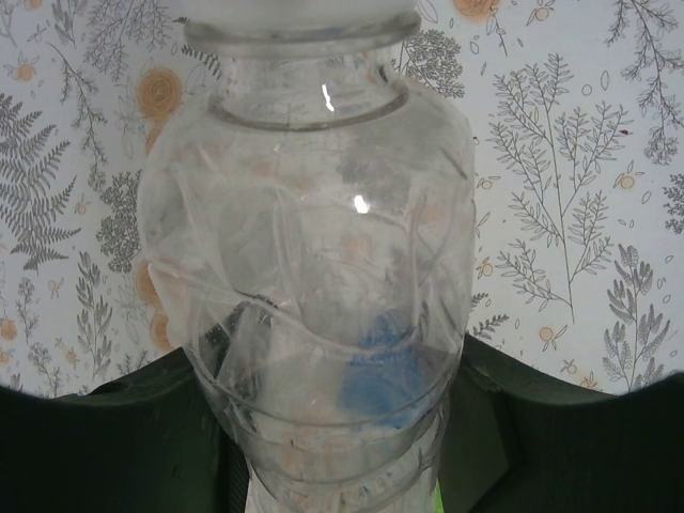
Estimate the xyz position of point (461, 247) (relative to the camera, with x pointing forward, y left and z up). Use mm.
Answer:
(295, -87, 7)

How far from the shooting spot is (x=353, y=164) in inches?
12.70

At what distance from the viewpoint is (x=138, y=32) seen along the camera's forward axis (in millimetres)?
323

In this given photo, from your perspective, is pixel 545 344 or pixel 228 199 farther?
pixel 228 199

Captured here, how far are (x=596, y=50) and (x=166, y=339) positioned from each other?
0.366 m

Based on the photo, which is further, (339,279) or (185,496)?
(339,279)

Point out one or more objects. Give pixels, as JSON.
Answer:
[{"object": "clear bottle", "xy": [322, 277]}]

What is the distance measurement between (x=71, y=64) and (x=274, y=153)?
0.182m

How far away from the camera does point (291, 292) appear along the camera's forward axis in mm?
332

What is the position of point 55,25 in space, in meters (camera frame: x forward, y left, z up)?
(0.340, 0.232, 0.190)

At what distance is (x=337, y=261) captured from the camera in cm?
32.5

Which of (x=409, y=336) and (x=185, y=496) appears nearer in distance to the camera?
(x=185, y=496)

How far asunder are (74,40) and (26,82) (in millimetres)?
59

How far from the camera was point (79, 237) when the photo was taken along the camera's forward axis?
349mm

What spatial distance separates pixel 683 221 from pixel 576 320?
85mm

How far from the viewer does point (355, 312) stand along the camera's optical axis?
321 mm

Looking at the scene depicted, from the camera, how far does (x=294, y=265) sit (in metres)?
0.332

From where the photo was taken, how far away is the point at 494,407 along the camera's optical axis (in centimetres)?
6.8
